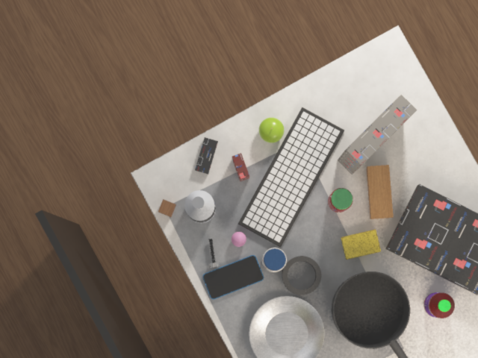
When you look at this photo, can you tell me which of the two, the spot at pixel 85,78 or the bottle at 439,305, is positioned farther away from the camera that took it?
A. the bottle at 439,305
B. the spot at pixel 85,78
B

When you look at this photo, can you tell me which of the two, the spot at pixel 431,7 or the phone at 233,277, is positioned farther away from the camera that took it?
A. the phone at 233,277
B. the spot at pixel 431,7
B

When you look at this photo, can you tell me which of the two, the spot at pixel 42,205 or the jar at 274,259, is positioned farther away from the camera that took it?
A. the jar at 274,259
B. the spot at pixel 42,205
B

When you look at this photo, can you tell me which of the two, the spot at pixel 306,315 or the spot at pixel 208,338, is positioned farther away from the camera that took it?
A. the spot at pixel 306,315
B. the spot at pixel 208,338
B

